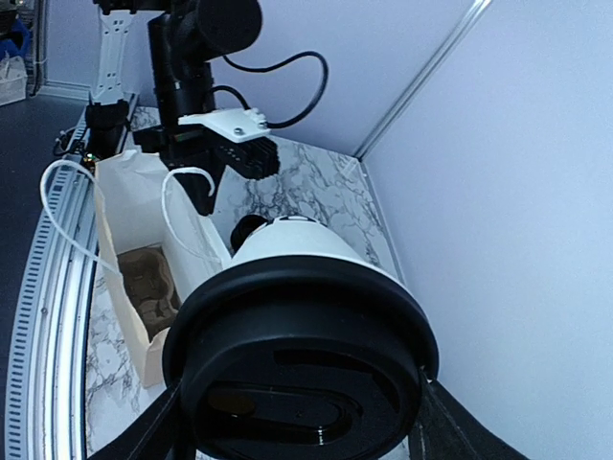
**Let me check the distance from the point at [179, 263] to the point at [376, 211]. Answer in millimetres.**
Straight line: 643 millimetres.

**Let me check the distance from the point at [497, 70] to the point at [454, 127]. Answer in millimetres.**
Straight line: 194 millimetres.

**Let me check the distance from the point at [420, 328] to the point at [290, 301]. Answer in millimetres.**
Straight line: 37 millimetres.

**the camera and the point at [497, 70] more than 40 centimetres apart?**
yes

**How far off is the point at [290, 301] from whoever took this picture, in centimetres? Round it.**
It's 8 centimetres away.

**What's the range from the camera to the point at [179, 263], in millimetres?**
Maybe 461 millimetres.

